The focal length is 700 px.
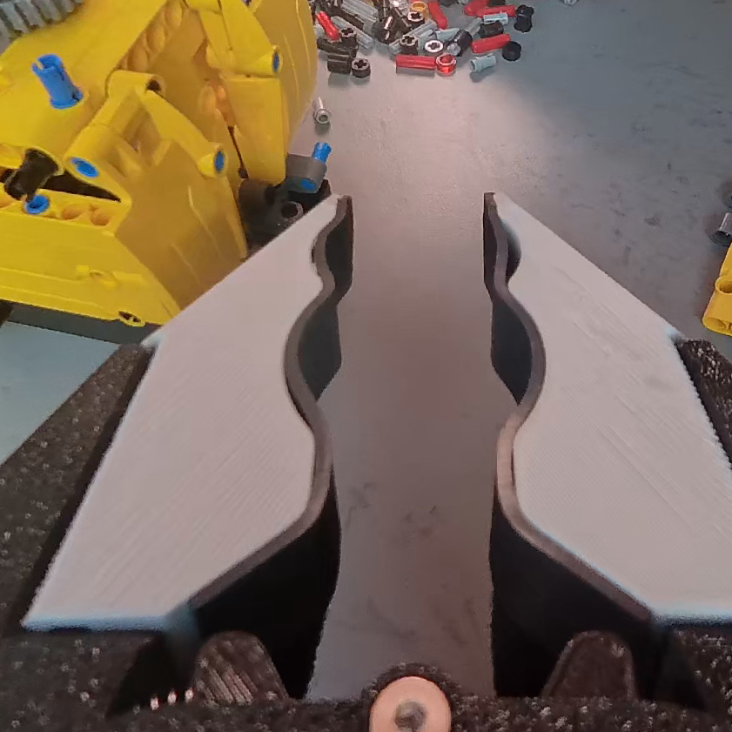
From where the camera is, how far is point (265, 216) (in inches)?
7.63

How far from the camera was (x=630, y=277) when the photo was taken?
21.0 centimetres

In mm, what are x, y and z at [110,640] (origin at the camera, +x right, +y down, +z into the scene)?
(-22, 23, 67)

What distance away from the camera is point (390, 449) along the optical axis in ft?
0.64

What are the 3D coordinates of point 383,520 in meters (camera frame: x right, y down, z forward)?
(0.006, 0.038, 0.185)

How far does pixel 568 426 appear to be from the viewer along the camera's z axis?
0.08m

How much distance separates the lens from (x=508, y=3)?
27.8 centimetres

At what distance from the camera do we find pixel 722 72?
0.25 meters

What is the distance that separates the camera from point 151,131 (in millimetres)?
133

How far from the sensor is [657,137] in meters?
0.23

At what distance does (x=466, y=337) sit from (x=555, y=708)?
0.16 metres

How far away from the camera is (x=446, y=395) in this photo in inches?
7.82

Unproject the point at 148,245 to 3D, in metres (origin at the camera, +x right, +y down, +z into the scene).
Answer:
(-0.040, -0.024, 0.133)
